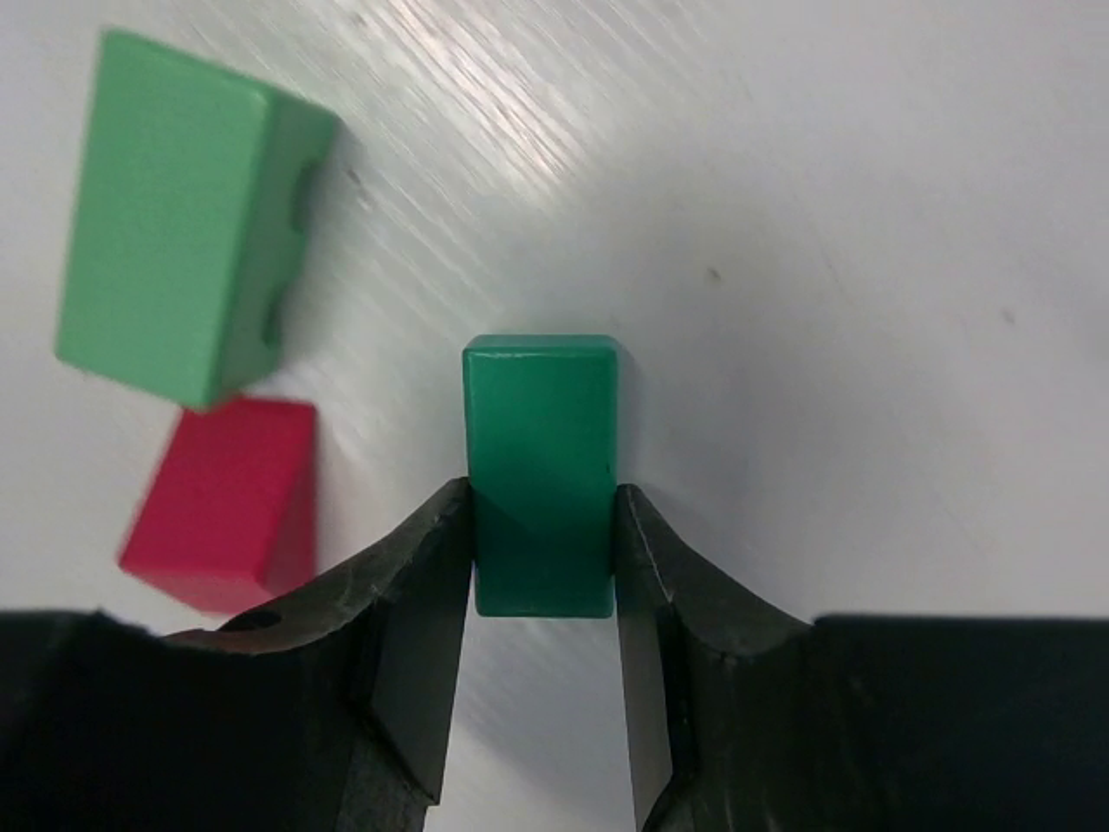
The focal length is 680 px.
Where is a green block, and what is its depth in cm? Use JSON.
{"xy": [201, 155], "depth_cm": 11.1}
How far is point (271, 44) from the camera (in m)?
0.13
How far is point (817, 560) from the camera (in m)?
0.16
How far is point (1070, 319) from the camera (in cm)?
14.3
